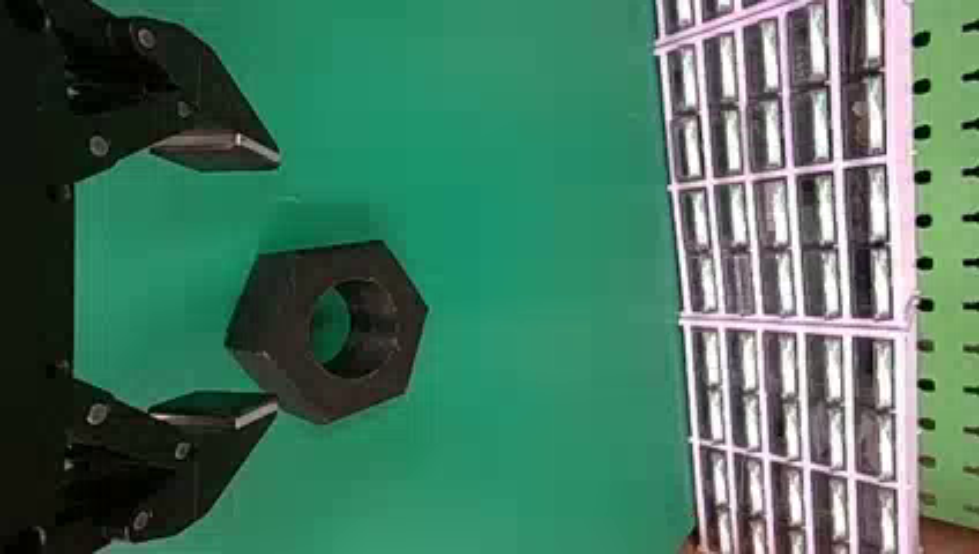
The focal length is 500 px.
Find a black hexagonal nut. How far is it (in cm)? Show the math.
Position in the image: (324, 391)
Opposite edges: (230, 347), (424, 323)
Apparent span = sqrt((424 - 230)^2 + (347 - 323)^2) = 195 px
Physical span: about 9.9 cm
Depth = focal length * physical span / apparent span = 500 * 9.9 / 195 = 25.4 cm
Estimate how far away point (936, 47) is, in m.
0.531
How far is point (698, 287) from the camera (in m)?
0.612
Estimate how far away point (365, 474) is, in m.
0.305
